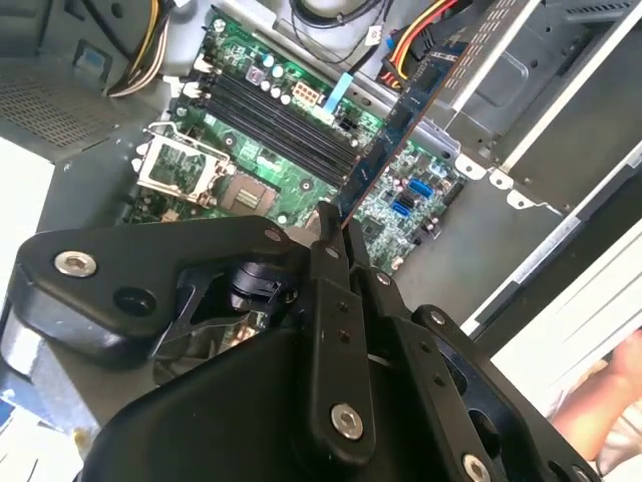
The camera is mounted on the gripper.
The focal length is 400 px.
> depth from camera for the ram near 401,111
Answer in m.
0.147 meters.
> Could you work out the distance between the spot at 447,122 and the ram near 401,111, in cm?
6.3 centimeters.
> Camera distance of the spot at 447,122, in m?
0.198 meters.
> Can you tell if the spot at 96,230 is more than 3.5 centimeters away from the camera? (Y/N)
Y.
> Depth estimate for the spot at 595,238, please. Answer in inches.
7.8 inches.
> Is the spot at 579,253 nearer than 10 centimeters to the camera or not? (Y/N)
N.
